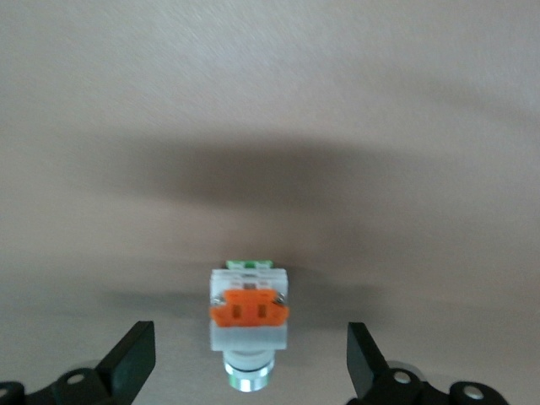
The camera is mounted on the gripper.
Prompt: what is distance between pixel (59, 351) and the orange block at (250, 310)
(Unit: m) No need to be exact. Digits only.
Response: 0.12

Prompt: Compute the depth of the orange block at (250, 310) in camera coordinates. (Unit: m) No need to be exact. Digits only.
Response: 0.14

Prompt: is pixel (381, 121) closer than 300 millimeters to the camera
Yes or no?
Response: yes

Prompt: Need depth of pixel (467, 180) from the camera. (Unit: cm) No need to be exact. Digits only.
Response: 16

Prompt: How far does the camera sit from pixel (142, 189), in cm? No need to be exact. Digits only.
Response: 15

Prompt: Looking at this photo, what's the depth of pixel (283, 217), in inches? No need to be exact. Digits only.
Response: 6

